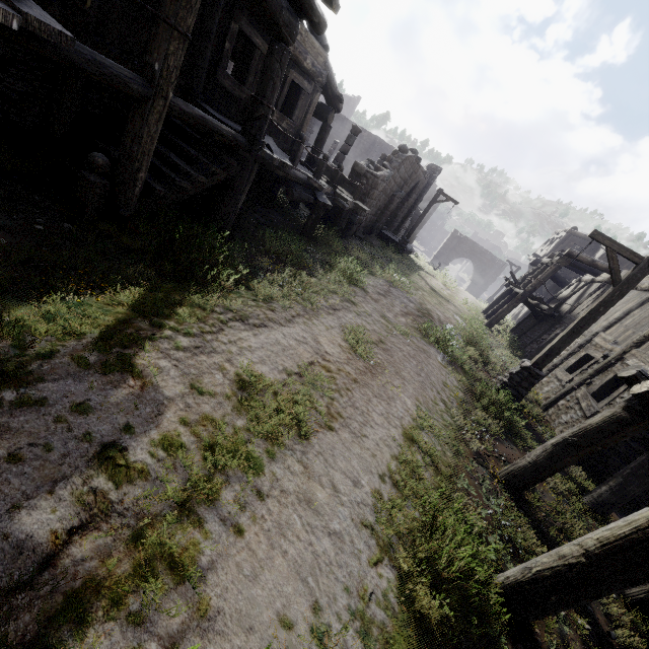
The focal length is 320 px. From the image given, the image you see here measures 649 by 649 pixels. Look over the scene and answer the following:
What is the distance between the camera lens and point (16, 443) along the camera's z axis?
2270mm

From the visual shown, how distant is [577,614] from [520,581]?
1672 millimetres

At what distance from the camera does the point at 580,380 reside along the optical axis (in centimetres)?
1027

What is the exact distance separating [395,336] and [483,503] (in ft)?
13.6

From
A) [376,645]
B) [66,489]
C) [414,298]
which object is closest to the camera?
[66,489]

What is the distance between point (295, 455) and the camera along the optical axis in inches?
137

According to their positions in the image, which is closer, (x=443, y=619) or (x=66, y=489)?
(x=66, y=489)

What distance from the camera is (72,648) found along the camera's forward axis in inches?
67.6

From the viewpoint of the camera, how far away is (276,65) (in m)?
6.23

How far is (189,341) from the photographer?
3.96 m

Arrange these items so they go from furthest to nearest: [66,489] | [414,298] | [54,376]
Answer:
1. [414,298]
2. [54,376]
3. [66,489]

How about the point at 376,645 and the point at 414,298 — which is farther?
the point at 414,298

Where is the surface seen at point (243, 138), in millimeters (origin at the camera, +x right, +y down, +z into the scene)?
(-1640, -3786, 6602)

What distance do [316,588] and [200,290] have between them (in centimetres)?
401

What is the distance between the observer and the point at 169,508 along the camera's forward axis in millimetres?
2484

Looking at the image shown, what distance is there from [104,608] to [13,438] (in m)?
1.30

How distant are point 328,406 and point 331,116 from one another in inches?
489

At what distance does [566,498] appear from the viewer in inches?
257

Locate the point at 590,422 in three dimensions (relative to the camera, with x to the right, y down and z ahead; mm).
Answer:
(4076, 1498, 4969)

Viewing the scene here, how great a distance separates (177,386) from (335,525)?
2069 millimetres

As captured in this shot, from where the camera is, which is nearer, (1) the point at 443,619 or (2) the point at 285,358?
(1) the point at 443,619

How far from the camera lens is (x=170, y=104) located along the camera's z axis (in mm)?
4984

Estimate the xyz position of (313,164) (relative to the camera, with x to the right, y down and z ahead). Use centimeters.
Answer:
(-44, -666, 1353)
